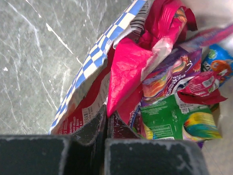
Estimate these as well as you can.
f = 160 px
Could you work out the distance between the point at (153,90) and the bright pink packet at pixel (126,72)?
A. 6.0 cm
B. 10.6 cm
B

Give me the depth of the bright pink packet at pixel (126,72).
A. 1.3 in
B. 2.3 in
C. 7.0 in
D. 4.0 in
D

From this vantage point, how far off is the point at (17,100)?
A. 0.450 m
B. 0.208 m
A

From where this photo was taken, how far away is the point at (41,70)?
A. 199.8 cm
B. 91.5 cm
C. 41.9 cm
C

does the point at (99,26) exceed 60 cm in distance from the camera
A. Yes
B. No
B

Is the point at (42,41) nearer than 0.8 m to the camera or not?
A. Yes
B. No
A

